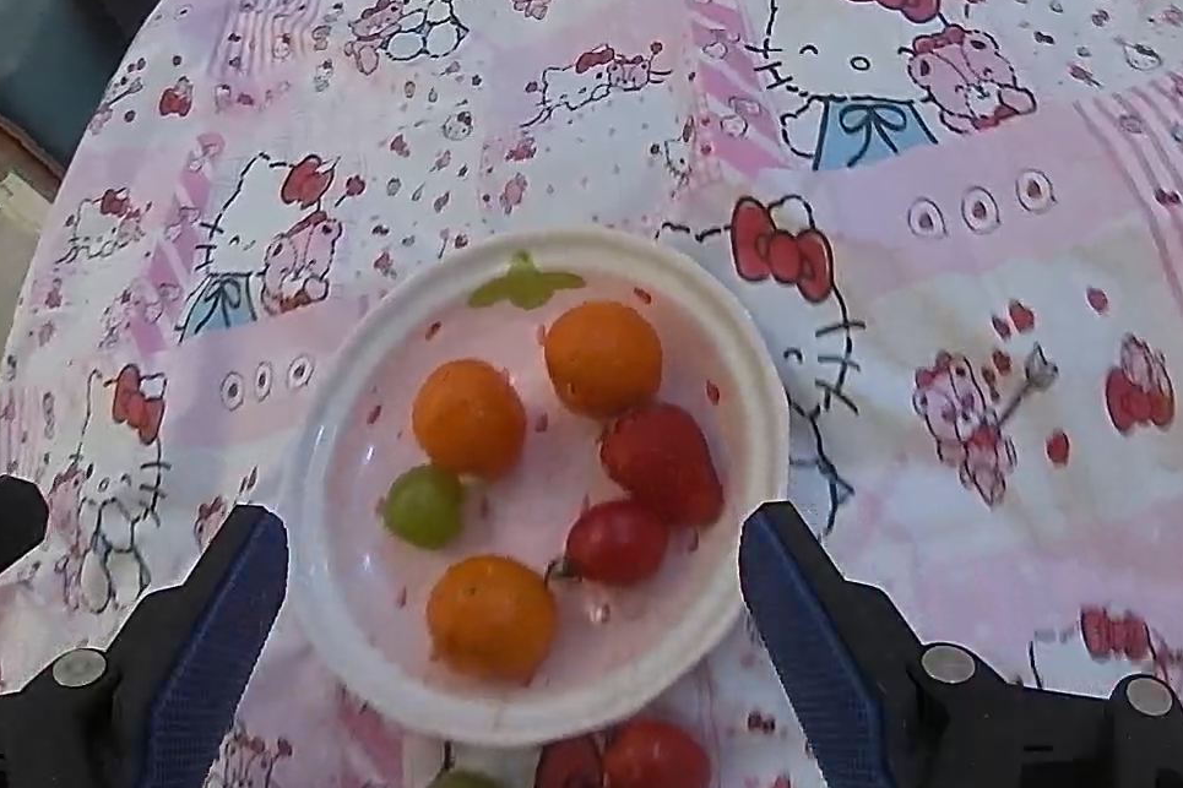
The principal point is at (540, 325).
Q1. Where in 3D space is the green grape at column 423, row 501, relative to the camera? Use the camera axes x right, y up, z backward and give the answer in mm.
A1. (-33, -68, -274)

